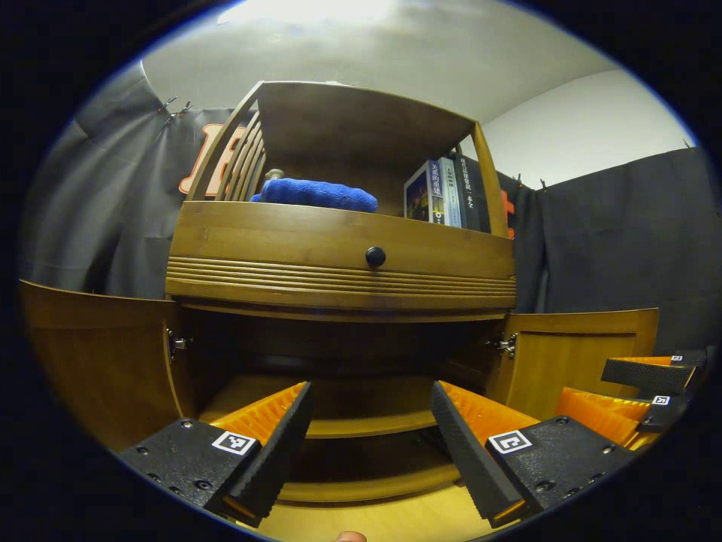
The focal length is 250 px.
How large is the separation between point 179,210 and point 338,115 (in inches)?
21.70

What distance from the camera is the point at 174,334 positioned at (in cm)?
23.7

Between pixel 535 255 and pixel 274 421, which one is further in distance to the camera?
pixel 535 255

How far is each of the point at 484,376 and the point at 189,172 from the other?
102.5 cm

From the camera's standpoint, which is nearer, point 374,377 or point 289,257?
point 289,257

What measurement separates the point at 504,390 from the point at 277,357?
1.696ft

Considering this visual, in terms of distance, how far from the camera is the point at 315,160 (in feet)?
2.298

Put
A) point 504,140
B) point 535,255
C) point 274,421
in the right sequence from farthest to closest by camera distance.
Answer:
point 504,140 > point 535,255 > point 274,421

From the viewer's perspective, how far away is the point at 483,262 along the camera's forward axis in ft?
1.115

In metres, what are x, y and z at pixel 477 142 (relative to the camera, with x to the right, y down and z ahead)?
(0.292, -0.375, 0.482)

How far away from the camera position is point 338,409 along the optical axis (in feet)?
1.225

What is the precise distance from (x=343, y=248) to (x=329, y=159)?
0.572m

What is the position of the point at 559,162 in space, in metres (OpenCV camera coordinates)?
(1.102, -0.698, 0.867)

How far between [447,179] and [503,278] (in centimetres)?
31.9

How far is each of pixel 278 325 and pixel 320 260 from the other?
35.9cm

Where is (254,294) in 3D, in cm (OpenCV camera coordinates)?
(-12.4, 3.1, 26.0)

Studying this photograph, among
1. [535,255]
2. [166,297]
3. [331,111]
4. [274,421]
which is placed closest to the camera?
[274,421]

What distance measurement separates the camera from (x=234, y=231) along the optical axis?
0.267 metres

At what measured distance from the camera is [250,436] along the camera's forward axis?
0.070 m

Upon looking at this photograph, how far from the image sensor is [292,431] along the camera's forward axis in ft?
0.304

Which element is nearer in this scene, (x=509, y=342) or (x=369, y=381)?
(x=509, y=342)

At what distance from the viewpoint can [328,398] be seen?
0.422m

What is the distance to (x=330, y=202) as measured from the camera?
328 millimetres
